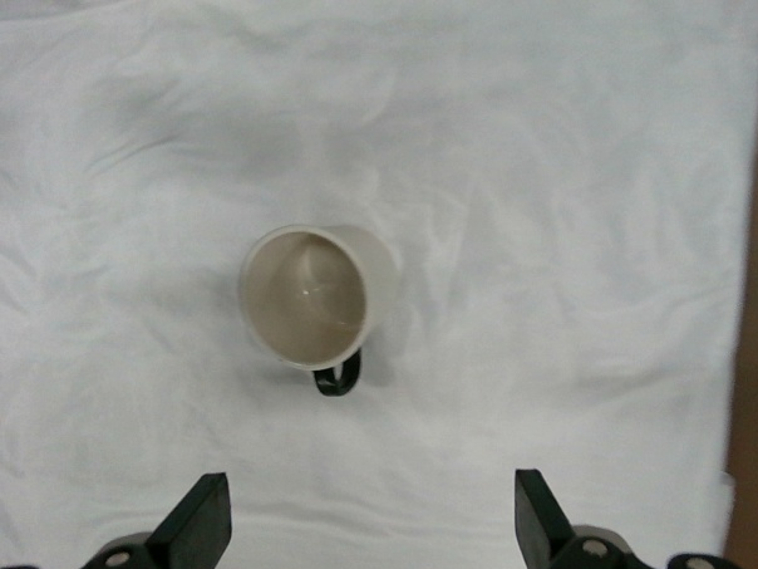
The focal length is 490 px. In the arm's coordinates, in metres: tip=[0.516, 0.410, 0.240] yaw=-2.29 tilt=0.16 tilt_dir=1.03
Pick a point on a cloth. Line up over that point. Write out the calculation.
Cloth: at (545, 156)
Where the gripper would land: (434, 337)
Offset right in the image ≈ 0.081 m
Offset up in the image ≈ 0.138 m
Image right, in the arm's axes = (cos(yaw), sin(yaw)) = (cos(-2.29), sin(-2.29)) = (-0.659, -0.752)
Image up, in the arm's axes = (-sin(yaw), cos(yaw)) = (0.752, -0.659)
Move = offset right * image right + offset up * image up = 0.081 * (-0.659, -0.752) + 0.138 * (0.752, -0.659) = (0.050, -0.152) m
Goal = tip + move = (0.516, 0.410) + (0.050, -0.152) = (0.566, 0.258) m
Length of the move = sqrt(0.050^2 + (-0.152)^2) = 0.160 m
Lined up before moving (within 0.02 m)? 0.160 >= 0.02, so no
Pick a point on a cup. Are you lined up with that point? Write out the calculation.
Cup: at (319, 288)
Where the gripper would land: (434, 337)
Offset right in the image ≈ -0.089 m
Offset up in the image ≈ 0.040 m
Image right, in the arm's axes = (cos(yaw), sin(yaw)) = (cos(-2.29), sin(-2.29)) = (-0.659, -0.752)
Image up, in the arm's axes = (-sin(yaw), cos(yaw)) = (0.752, -0.659)
Move = offset right * image right + offset up * image up = -0.089 * (-0.659, -0.752) + 0.040 * (0.752, -0.659) = (0.089, 0.041) m
Goal = tip + move = (0.516, 0.410) + (0.089, 0.041) = (0.605, 0.451) m
Length of the move = sqrt(0.089^2 + 0.041^2) = 0.098 m
Lined up (within 0.02 m)? 0.098 >= 0.02, so no
